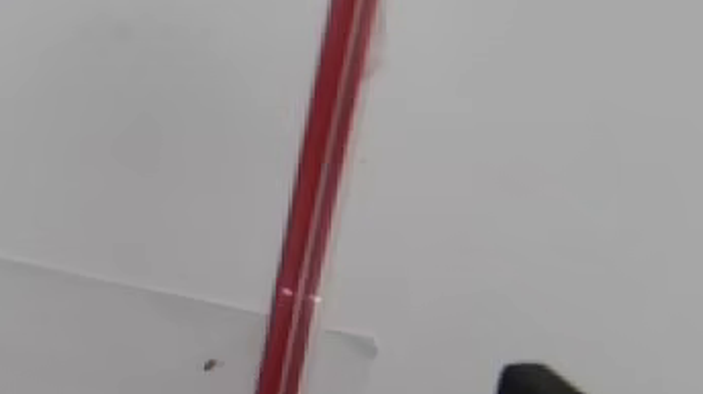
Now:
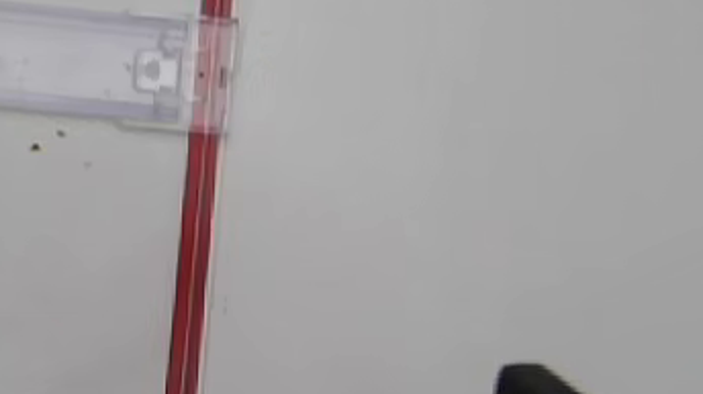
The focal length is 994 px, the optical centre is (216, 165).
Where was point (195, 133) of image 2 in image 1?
out of view
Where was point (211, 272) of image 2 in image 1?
out of view
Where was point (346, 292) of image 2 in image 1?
out of view
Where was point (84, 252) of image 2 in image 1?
out of view
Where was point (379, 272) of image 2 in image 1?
out of view
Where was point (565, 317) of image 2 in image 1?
out of view
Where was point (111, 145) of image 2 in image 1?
out of view
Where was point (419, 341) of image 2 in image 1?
out of view
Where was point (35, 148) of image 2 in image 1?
out of view
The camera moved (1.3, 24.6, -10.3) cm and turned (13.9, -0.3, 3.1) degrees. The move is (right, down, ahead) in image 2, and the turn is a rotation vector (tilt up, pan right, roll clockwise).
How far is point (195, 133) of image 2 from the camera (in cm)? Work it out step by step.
In image 1: out of view, so can't triangulate
Depth ≈ 32.6 cm
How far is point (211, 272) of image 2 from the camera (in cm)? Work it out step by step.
In image 1: out of view, so can't triangulate
Depth ≈ 32.7 cm
